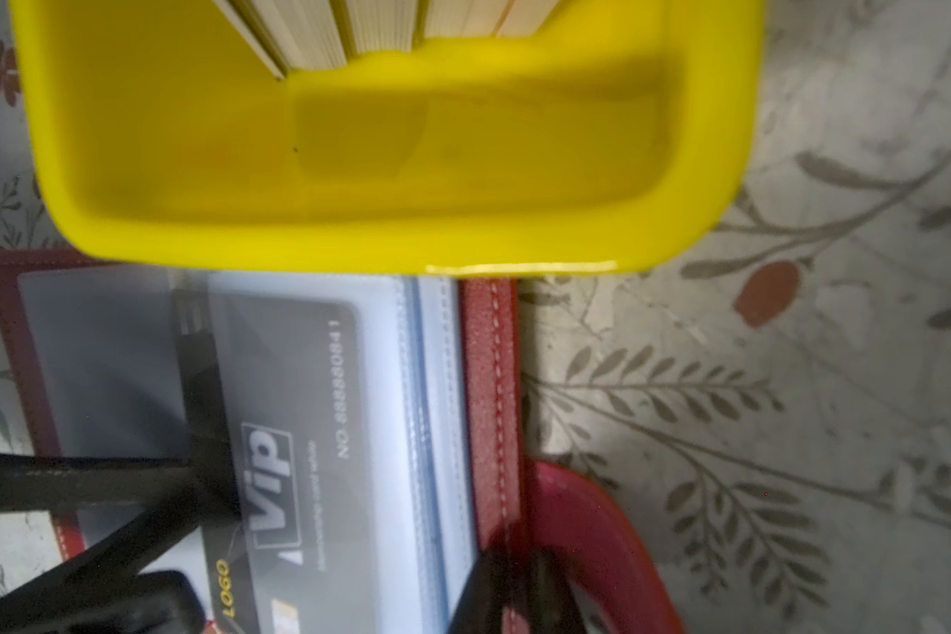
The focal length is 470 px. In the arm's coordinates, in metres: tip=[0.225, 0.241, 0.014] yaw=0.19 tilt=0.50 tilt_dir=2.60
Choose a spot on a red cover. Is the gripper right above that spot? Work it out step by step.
Red cover: pixel (537, 504)
Spot straight below the gripper: (512, 575)
Offset right in the image ≈ 0.005 m
Offset up in the image ≈ 0.016 m
Image right, in the arm's axes = (cos(yaw), sin(yaw)) = (cos(0.19), sin(0.19)) = (0.982, 0.189)
Image up, in the arm's axes = (-sin(yaw), cos(yaw)) = (-0.189, 0.982)
Move = offset right × image right + offset up × image up = 0.005 × (0.982, 0.189) + 0.016 × (-0.189, 0.982) = (0.002, 0.017) m
Target = tip + move = (0.225, 0.241) + (0.002, 0.017) = (0.227, 0.258) m
Distance to move = √(0.002² + 0.017²) = 0.017 m
Lined up (within 0.02 m)? 0.017 < 0.02, so yes
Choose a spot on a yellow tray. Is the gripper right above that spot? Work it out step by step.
Yellow tray: pixel (193, 164)
Spot straight below the gripper: (512, 575)
Offset right in the image ≈ -0.051 m
Offset up in the image ≈ 0.076 m
Image right, in the arm's axes = (cos(yaw), sin(yaw)) = (cos(0.19), sin(0.19)) = (0.982, 0.189)
Image up, in the arm's axes = (-sin(yaw), cos(yaw)) = (-0.189, 0.982)
Move = offset right × image right + offset up × image up = -0.051 × (0.982, 0.189) + 0.076 × (-0.189, 0.982) = (-0.064, 0.065) m
Target = tip + move = (0.225, 0.241) + (-0.064, 0.065) = (0.161, 0.306) m
Distance to move = √((-0.064)² + 0.065²) = 0.091 m
Lined up (within 0.02 m)? 0.091 ≥ 0.02, so no
